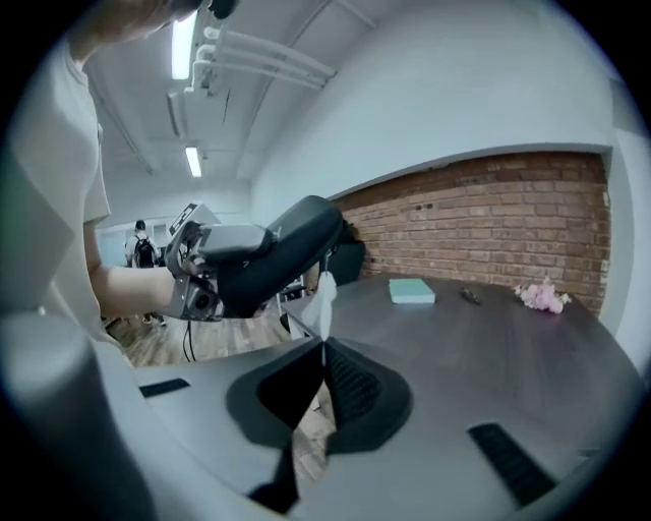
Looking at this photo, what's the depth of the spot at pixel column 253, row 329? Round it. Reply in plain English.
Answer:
The picture puts the spot at pixel column 253, row 329 at a depth of 1.80 meters.
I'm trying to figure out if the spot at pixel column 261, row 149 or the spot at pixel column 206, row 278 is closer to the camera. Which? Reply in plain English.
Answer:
Between the spot at pixel column 261, row 149 and the spot at pixel column 206, row 278, the one that comes first in depth is the spot at pixel column 206, row 278.
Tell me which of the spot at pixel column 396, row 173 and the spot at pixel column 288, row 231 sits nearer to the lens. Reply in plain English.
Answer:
Between the spot at pixel column 396, row 173 and the spot at pixel column 288, row 231, the one more in the foreground is the spot at pixel column 288, row 231.
